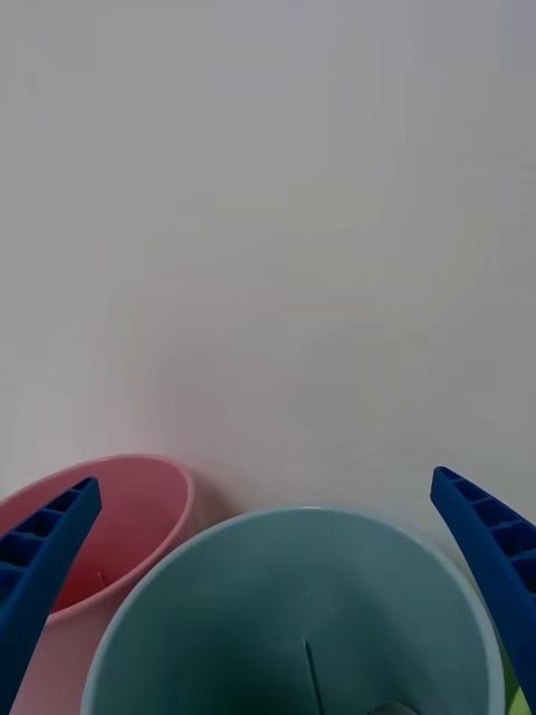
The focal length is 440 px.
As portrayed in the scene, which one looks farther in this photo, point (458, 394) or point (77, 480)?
point (77, 480)

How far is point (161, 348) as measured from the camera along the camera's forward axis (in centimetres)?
32.0

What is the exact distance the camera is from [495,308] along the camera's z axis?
185mm

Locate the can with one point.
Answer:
[392,708]

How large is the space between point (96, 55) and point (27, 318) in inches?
9.83

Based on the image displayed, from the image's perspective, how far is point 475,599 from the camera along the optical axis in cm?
18.3

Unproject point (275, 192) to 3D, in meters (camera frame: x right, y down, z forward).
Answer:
(0.006, -0.086, 0.223)

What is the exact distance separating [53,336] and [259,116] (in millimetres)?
287

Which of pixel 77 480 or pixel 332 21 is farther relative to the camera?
pixel 77 480

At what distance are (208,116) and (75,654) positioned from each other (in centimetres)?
29.1

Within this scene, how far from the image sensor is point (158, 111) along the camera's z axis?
246mm

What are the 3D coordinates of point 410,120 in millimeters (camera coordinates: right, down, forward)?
(61, -99, 179)

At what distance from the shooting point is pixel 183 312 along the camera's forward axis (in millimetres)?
292

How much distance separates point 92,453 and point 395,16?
0.416 m

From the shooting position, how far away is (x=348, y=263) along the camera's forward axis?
0.704 feet

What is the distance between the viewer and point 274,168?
219 mm

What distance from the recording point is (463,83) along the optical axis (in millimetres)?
166

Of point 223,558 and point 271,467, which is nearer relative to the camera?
point 223,558
